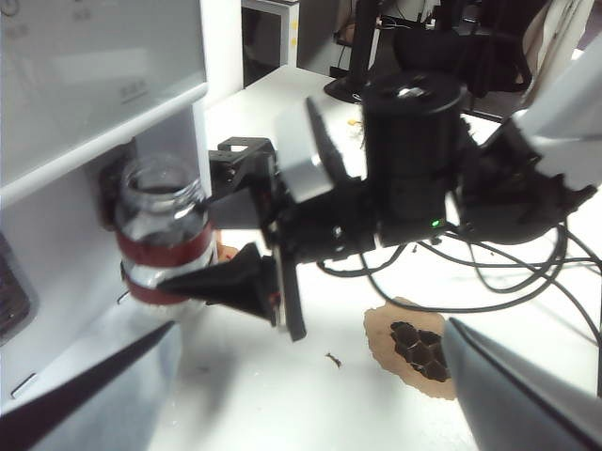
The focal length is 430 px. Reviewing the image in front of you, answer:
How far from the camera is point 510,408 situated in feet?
0.251

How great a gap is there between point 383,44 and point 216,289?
234.7 cm

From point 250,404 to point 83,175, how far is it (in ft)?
0.720

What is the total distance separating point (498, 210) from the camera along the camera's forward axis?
9.97 inches

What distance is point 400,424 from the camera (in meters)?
0.348

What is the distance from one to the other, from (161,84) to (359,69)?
0.555m

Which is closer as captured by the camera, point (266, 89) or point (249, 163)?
point (249, 163)

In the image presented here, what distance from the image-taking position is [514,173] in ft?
0.790

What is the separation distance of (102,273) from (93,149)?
0.530 ft

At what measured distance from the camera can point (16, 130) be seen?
197 mm

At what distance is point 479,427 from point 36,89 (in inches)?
8.72

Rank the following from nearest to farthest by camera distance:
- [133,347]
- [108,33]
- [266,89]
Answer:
[133,347] → [108,33] → [266,89]

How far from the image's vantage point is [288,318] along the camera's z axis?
0.853 ft

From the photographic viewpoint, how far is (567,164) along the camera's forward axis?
233mm

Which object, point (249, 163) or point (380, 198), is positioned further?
point (249, 163)

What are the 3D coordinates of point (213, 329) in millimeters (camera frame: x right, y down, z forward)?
(-90, 97, 405)

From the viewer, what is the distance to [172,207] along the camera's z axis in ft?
0.878

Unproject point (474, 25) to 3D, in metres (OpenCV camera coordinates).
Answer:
(0.609, -0.741, 1.580)

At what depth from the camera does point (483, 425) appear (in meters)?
0.086

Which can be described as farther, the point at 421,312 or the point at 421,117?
the point at 421,312

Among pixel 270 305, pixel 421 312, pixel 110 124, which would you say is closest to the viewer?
pixel 110 124

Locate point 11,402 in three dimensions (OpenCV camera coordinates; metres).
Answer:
(-0.229, 0.135, 0.328)

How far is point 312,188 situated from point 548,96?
13.4 centimetres
